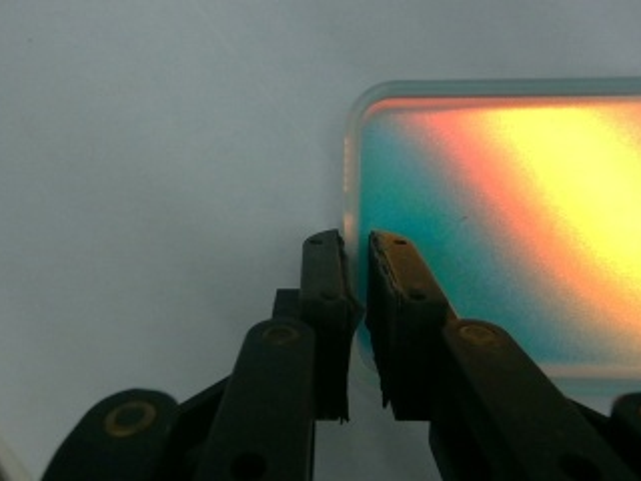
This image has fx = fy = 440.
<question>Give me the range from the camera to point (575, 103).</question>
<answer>~10.6cm</answer>
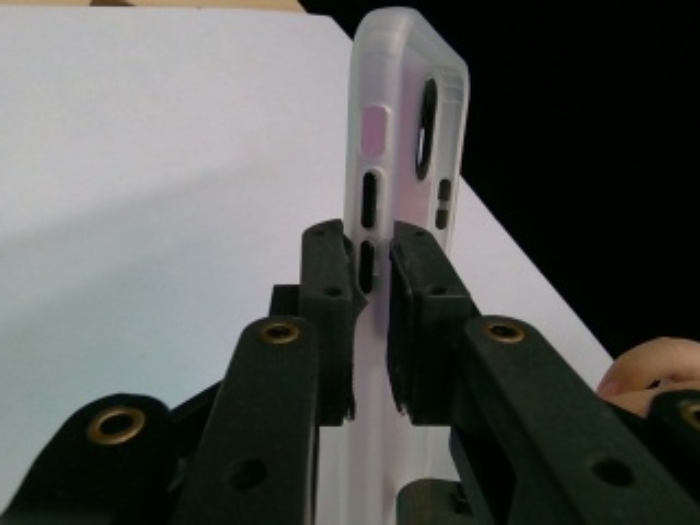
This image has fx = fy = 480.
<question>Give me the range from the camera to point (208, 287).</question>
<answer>~27.6cm</answer>
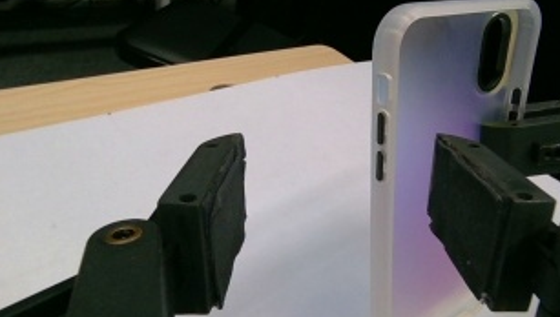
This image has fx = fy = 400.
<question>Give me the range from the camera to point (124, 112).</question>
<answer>~39.1cm</answer>
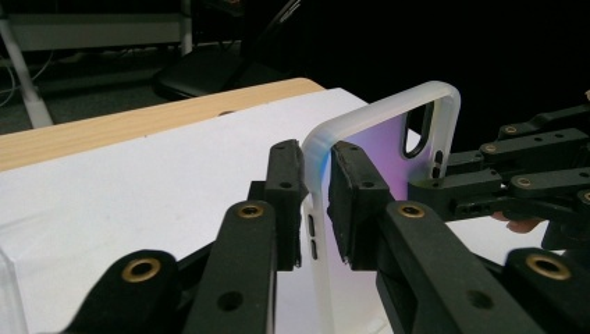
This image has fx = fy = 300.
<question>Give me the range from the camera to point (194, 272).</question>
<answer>~6.8cm</answer>
